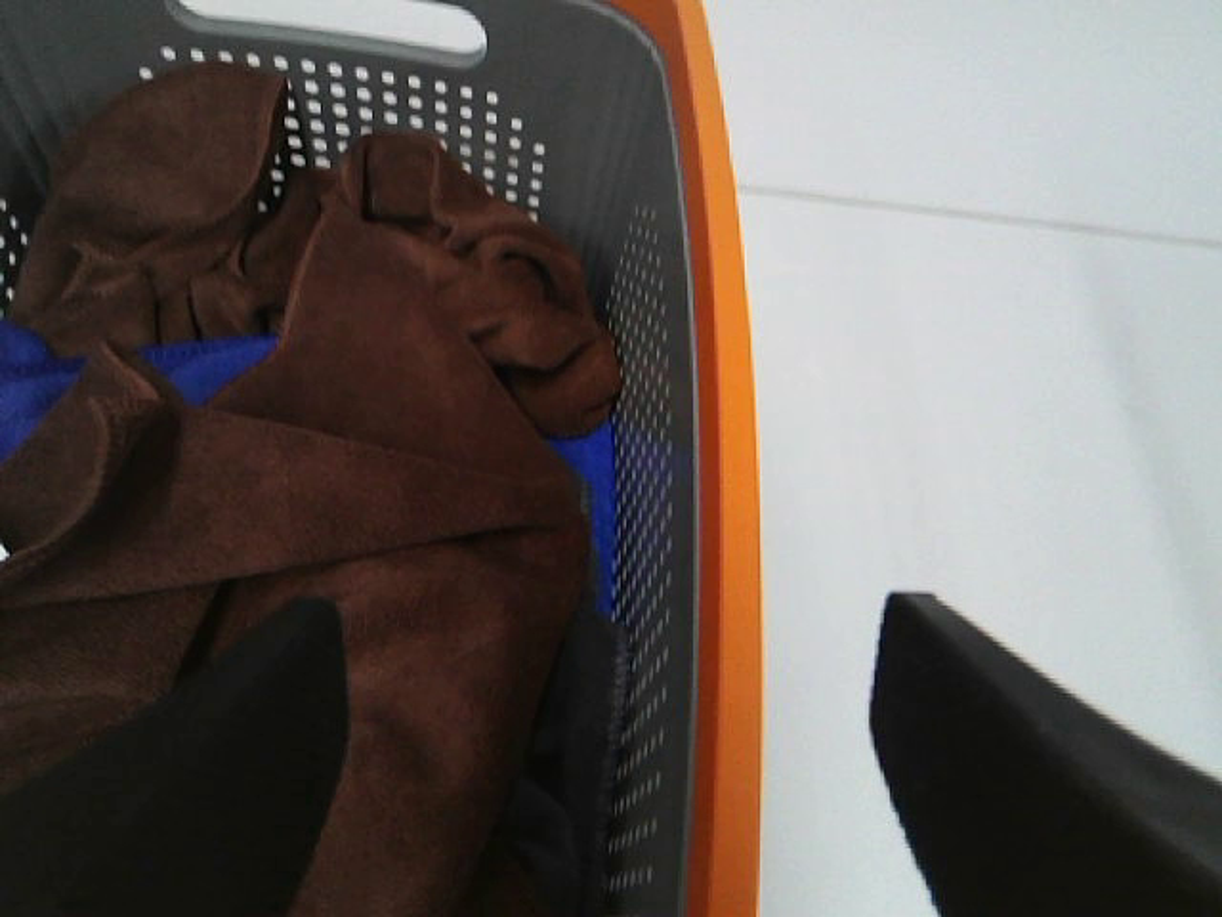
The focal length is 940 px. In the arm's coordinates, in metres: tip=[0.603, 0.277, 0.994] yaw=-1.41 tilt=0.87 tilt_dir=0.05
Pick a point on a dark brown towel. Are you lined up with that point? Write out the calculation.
Dark brown towel: pixel (327, 478)
Where the gripper would land, going straight down: (514, 806)
Error right in the image ≈ -0.061 m
Error up in the image ≈ 0.087 m
Image right, in the arm's axes = (cos(yaw), sin(yaw)) = (cos(-1.41), sin(-1.41)) = (0.160, -0.987)
Image up, in the arm's axes = (-sin(yaw), cos(yaw)) = (0.987, 0.160)
Move = error right × image right + error up × image up = -0.061 × (0.160, -0.987) + 0.087 × (0.987, 0.160) = (0.076, 0.074) m
Target = tip + move = (0.603, 0.277) + (0.076, 0.074) = (0.679, 0.351) m
Length of the move = √(0.076² + 0.074²) = 0.106 m
Lined up (within 0.02 m)? 0.106 ≥ 0.02, so no
